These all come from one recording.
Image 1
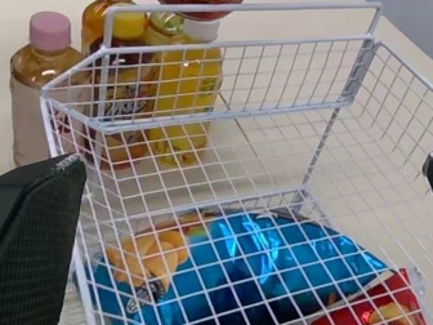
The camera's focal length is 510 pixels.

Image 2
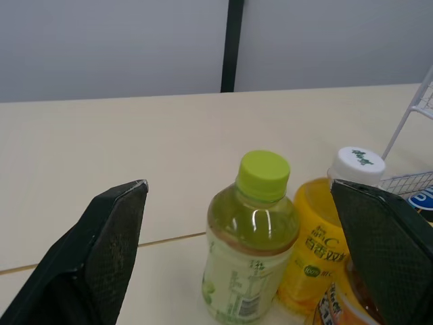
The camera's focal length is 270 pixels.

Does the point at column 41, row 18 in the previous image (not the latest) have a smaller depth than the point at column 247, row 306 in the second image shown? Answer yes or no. no
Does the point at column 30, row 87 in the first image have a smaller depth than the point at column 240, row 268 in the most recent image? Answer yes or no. no
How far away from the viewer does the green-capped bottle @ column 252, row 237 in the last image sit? 6.3 inches
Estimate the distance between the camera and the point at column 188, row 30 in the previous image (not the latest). 16.2 inches
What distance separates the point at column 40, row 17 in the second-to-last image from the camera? 14.5 inches
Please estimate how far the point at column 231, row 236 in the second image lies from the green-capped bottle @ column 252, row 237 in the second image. 0.5 inches
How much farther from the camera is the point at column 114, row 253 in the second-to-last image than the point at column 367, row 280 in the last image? 10.4 inches
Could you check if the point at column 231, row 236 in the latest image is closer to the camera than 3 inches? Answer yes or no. no
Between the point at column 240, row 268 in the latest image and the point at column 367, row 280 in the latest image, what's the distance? 4.1 inches
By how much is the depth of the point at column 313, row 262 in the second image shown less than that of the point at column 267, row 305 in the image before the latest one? 5.0 inches
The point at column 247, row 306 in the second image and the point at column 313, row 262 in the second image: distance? 2.5 inches
